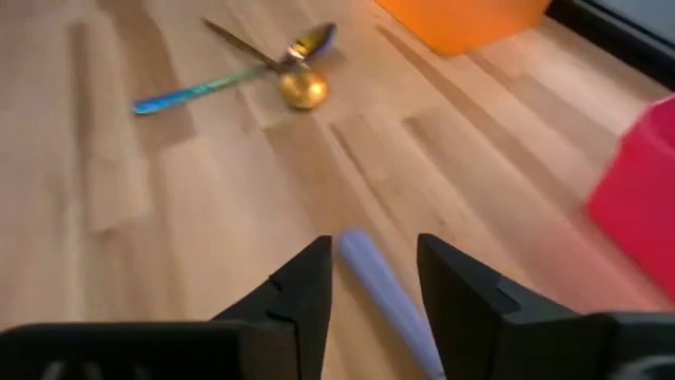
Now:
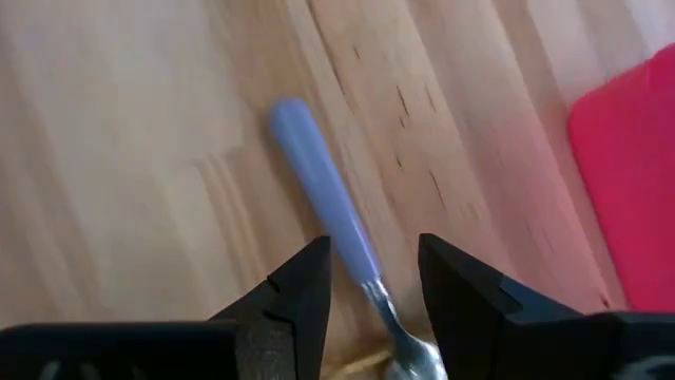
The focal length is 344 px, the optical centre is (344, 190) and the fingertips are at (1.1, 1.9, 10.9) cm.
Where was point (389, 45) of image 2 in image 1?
[422, 185]
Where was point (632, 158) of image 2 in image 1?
[648, 219]
